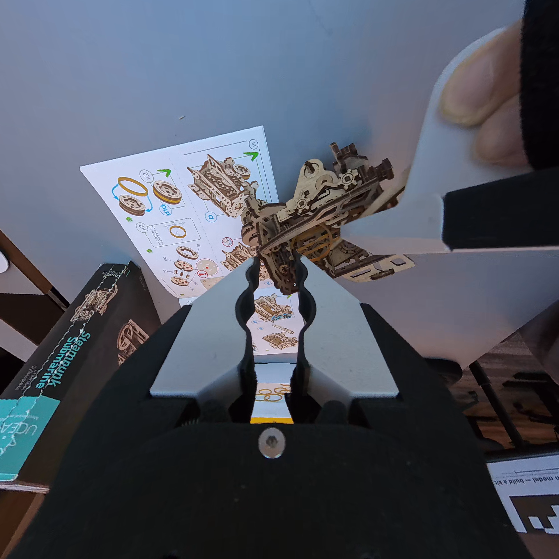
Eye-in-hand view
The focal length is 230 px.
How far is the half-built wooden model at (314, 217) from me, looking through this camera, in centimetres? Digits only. 13.0
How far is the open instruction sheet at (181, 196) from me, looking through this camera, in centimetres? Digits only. 19.0
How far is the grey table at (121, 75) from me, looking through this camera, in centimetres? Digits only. 13.7
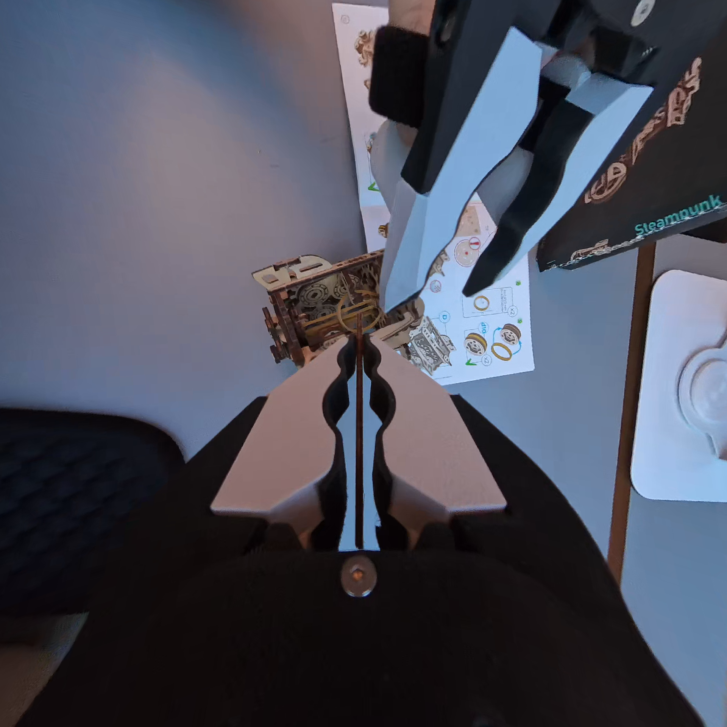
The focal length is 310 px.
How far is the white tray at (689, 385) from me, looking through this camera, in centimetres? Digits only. 30.0
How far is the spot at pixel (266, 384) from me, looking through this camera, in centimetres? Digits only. 23.1
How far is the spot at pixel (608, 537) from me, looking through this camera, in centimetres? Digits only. 29.6
